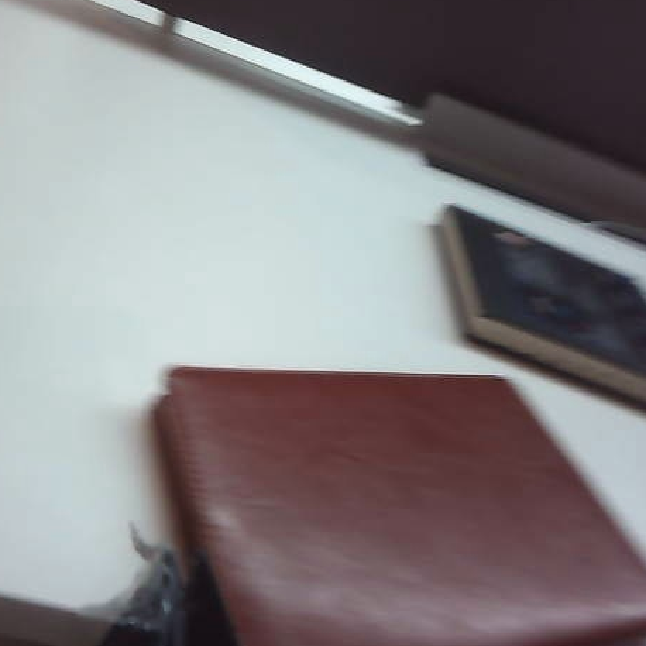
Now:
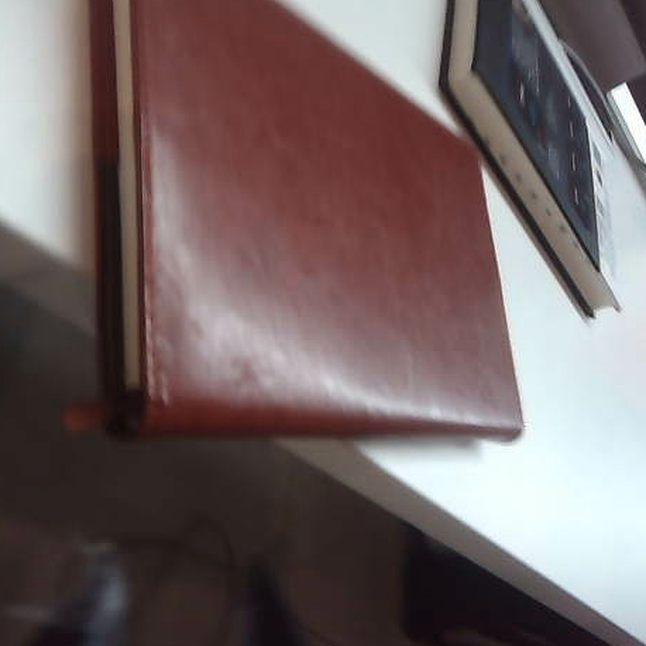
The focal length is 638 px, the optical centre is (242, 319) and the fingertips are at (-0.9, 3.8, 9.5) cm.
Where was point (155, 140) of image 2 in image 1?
[222, 517]
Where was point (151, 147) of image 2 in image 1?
[220, 524]
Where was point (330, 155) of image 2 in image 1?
[360, 459]
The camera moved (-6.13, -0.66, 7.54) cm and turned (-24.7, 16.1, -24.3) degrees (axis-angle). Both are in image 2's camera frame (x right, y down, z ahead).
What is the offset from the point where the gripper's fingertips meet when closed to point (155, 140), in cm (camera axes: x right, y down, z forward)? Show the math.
Match in image 1: (222, 517)
Lens distortion: small
With the camera's turn undone = (222, 517) rotated by (24.7, -16.1, 24.3) degrees = (18, 179)
Disparity in x = 18 - 155 = -137 px
Pixels from centre = 18 - 242 = -224 px
Depth = (focal length × move right - pixels from centre × move ahead) / disparity = (638 × (-6.13) - (-224) × 7.54) / (-137) = (-3910.94 - (-1688.96)) / (-137) = -2221.98 / (-137) = 16.2 cm
Right of the camera = (x - centre x) × depth / focal length = (155 - 242) × 16.2 / 638 = -2.2 cm
Down from the camera = (y - centre y) × depth / focal length = (140 - 319) × 16.2 / 638 = -4.5 cm
From the fingertips = (right, down, depth) - fingertips = (-2.2, -4.5, 16.2) - (-0.9, 3.8, 9.5) = (-1.3, -8.3, 6.7) cm
Between the fingers? no
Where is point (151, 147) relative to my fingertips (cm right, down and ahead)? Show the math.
Match in image 1: (220, 524)
Lens distortion: small
With the camera's turn undone = (220, 524) rotated by (24.7, -16.1, 24.3) degrees = (13, 185)
Disparity in x = 13 - 151 = -138 px
Pixels from centre = 13 - 242 = -229 px
Depth = (focal length × move right - pixels from centre × move ahead) / disparity = (638 × (-6.13) - (-229) × 7.54) / (-138) = (-3910.94 - (-1726.66)) / (-138) = -2184.28 / (-138) = 15.8 cm
Right of the camera = (x - centre x) × depth / focal length = (151 - 242) × 15.8 / 638 = -2.3 cm
Down from the camera = (y - centre y) × depth / focal length = (147 - 319) × 15.8 / 638 = -4.3 cm
From the fingertips = (right, down, depth) - fingertips = (-2.3, -4.3, 15.8) - (-0.9, 3.8, 9.5) = (-1.4, -8.1, 6.3) cm
Between the fingers? no
